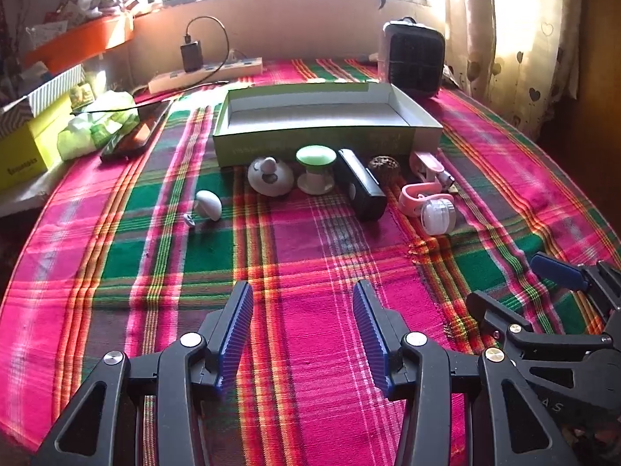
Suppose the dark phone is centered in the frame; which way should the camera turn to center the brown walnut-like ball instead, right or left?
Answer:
Right
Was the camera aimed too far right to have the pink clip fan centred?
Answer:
No
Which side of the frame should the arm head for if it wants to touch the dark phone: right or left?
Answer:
Left
